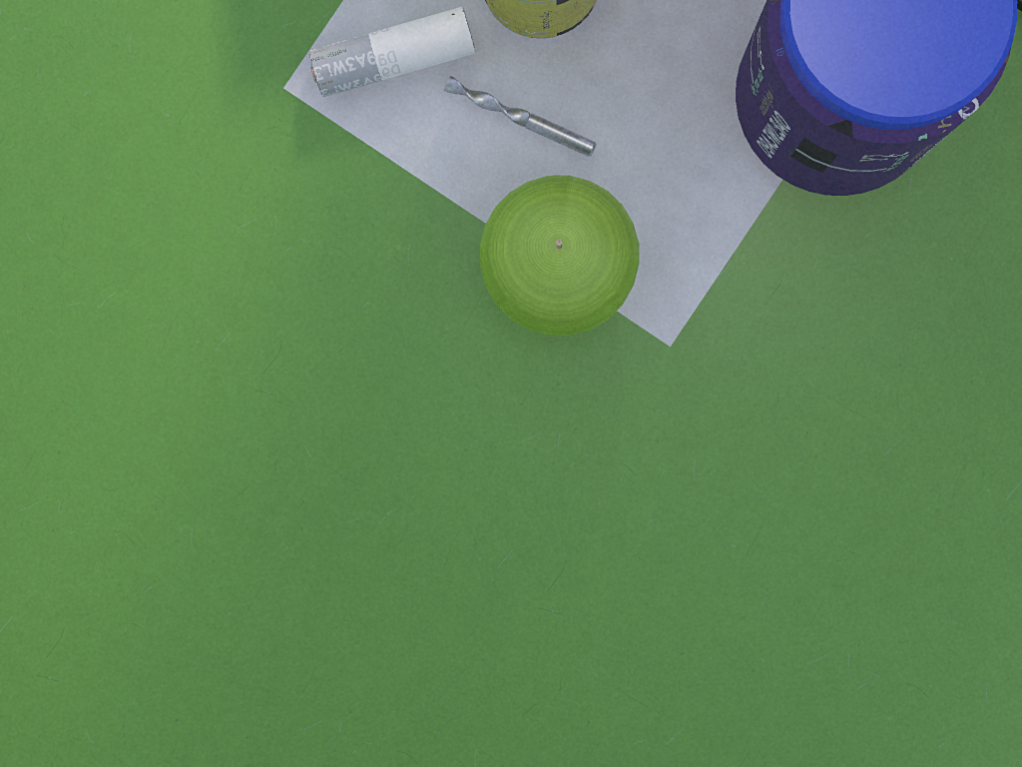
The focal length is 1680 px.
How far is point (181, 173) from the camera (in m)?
0.750
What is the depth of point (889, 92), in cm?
59.6
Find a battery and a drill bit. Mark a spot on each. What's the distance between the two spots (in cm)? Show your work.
Battery: at (391, 52), depth ≈ 72.8 cm
Drill bit: at (525, 119), depth ≈ 74.0 cm
Gap in the image plane ≈ 6.4 cm
Depth gap = 74.0 − 72.8 = 1.2 cm
Distance = √(gap in the image plane² + depth gap²) = √(6.4² + 1.2²) = 6.5 cm
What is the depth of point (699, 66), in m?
0.744
